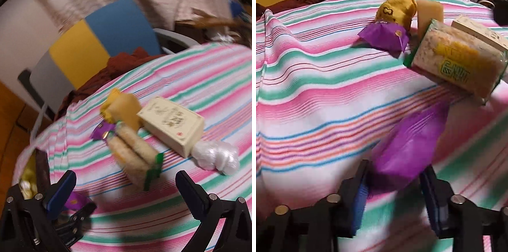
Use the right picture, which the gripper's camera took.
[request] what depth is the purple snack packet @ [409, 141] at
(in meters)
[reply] Its depth is about 0.104 meters.
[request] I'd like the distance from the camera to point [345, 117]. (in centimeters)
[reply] Point [345, 117] sits about 15.0 centimeters away.
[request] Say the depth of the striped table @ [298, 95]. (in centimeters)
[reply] 15.3 centimeters or so.
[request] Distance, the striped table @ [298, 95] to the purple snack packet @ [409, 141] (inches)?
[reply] approx 4.5 inches
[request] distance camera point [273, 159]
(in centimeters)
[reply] Depth: 11.8 centimeters.
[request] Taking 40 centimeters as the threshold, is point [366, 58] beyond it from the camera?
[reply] no
